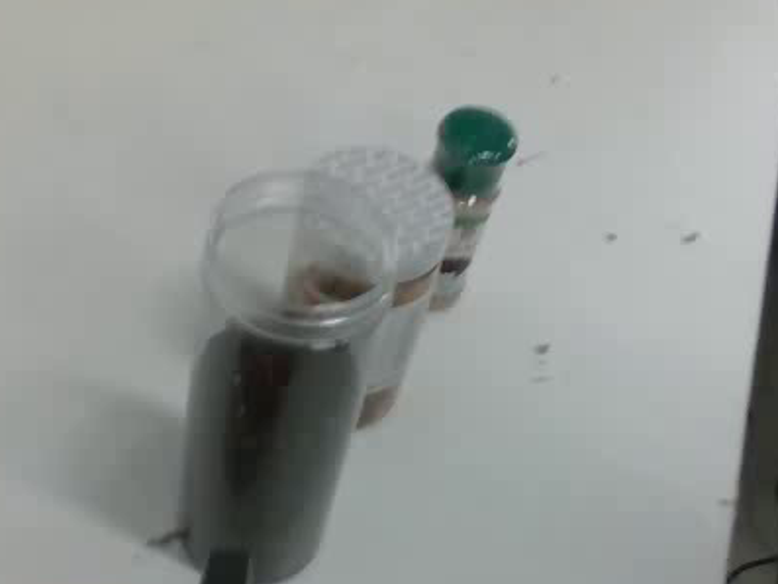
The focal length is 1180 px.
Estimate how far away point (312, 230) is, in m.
0.44
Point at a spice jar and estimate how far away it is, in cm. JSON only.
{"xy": [412, 198], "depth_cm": 47.4}
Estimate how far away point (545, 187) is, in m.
0.67
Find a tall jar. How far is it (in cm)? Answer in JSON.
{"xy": [265, 291], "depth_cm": 37.5}
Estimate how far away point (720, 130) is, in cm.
71.5
